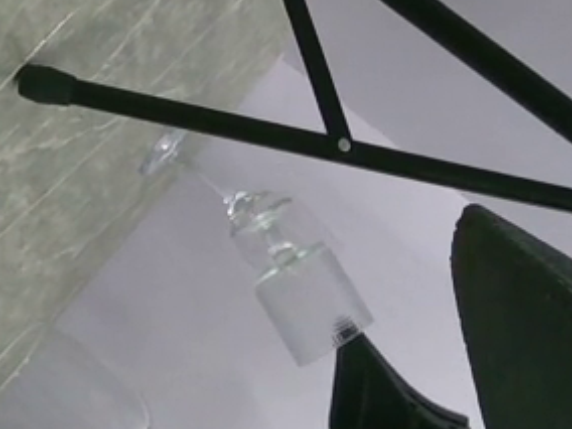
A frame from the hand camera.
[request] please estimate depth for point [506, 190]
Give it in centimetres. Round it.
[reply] 40
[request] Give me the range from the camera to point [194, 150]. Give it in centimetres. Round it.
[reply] 95
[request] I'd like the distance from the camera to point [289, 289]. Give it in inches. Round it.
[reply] 23
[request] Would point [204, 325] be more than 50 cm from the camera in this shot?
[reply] Yep
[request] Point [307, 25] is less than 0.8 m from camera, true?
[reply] Yep
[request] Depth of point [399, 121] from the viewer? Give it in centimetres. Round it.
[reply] 101
